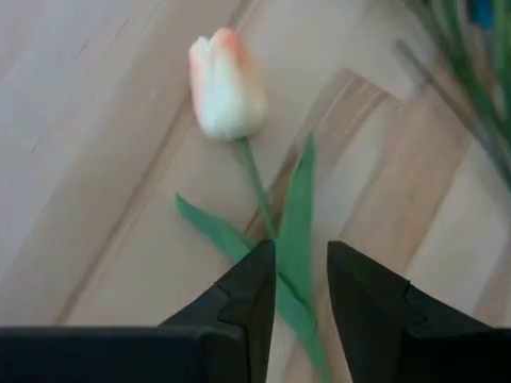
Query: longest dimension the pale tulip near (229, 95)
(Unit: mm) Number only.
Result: 42
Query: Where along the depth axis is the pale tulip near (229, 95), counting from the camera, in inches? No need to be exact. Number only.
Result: 6
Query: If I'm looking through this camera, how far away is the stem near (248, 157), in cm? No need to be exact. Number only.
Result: 17
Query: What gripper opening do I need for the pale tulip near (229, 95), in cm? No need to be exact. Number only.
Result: 3
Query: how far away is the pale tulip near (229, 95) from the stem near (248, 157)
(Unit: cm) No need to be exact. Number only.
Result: 4
